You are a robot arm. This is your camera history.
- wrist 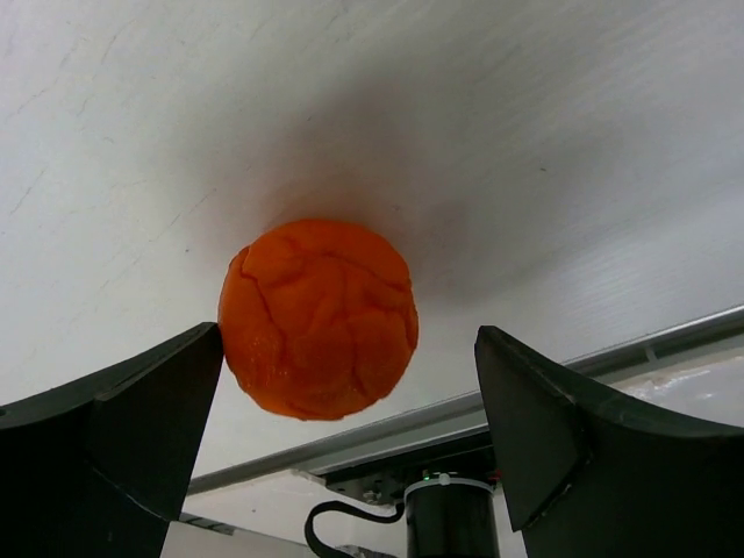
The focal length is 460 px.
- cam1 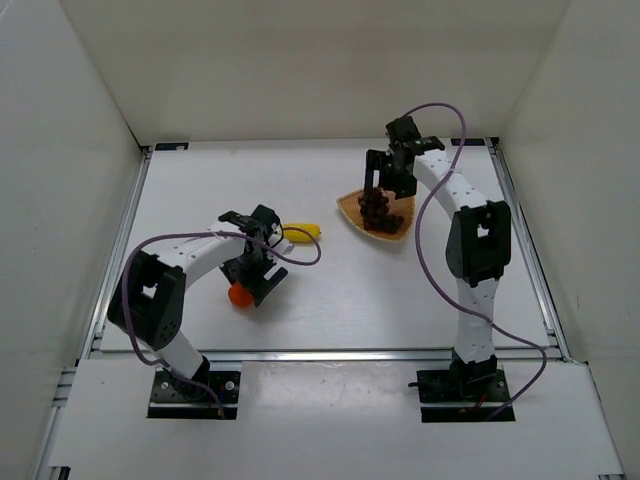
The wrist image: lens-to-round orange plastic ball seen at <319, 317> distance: 13.2cm
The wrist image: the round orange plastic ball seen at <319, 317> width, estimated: 6.4cm
